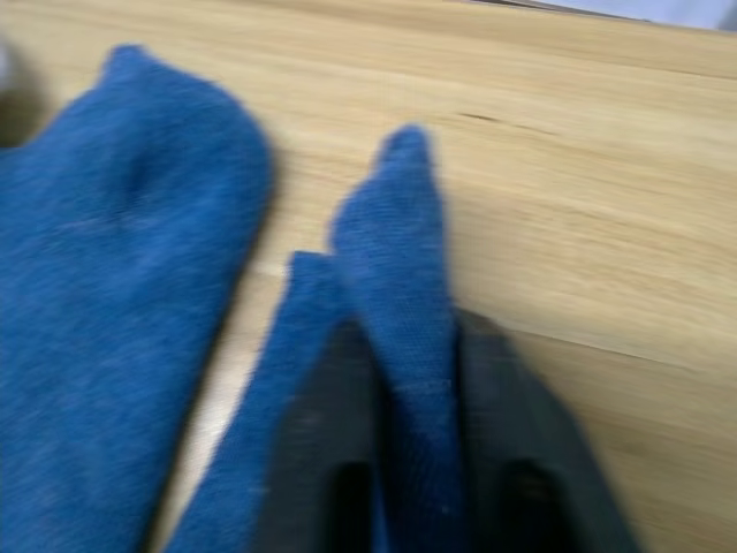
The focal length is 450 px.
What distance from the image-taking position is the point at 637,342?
0.353 feet

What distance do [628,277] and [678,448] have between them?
4.2cm

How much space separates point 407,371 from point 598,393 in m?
0.05

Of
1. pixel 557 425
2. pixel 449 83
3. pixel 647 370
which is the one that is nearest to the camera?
pixel 557 425

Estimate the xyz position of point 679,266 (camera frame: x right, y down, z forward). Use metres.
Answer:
(0.080, -0.002, 0.115)

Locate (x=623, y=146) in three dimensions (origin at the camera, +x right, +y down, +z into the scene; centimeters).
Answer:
(7.6, -3.9, 13.4)

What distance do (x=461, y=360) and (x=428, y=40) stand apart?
0.438ft

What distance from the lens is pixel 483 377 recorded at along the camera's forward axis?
0.07m

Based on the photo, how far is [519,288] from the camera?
11.6cm

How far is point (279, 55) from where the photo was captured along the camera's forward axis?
6.35 inches

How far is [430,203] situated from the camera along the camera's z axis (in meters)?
0.09

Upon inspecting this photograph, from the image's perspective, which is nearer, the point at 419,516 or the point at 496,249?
the point at 419,516

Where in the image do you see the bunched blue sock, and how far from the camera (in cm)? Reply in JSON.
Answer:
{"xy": [405, 259], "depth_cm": 7.8}

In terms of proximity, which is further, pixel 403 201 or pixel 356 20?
pixel 356 20

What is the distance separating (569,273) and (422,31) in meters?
0.11

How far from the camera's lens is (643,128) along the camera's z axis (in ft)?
0.45

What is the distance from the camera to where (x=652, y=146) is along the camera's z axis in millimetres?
133

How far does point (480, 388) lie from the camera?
0.07m
